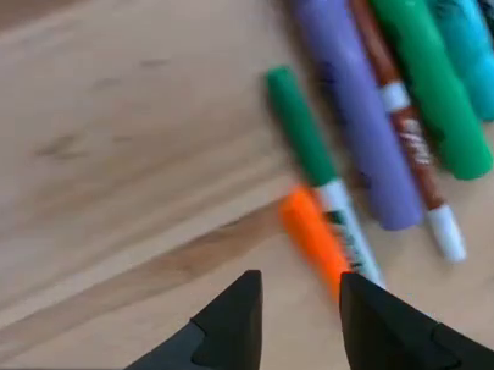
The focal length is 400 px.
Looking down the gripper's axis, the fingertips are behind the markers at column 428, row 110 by 0.076 m.
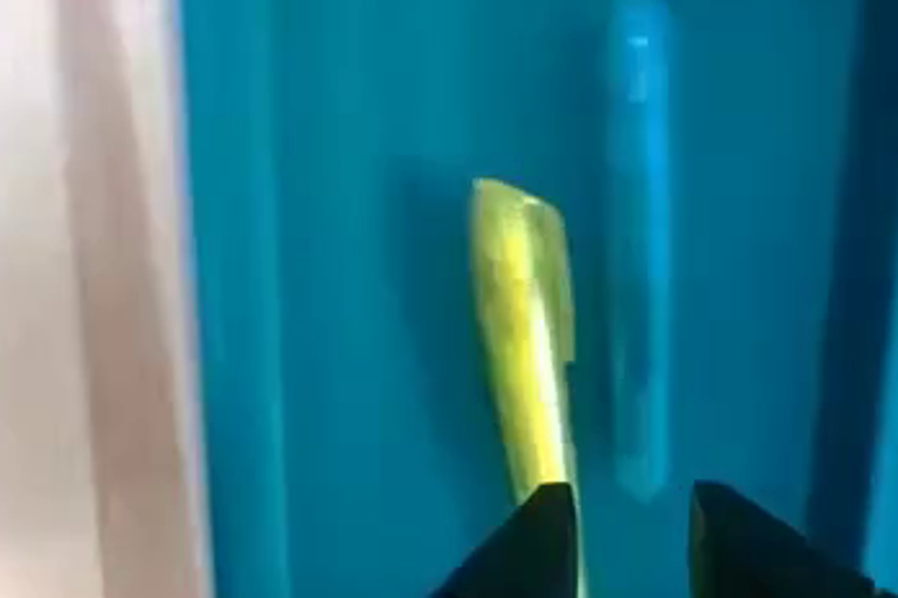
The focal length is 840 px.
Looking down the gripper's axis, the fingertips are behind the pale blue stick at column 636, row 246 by 0.062 m.
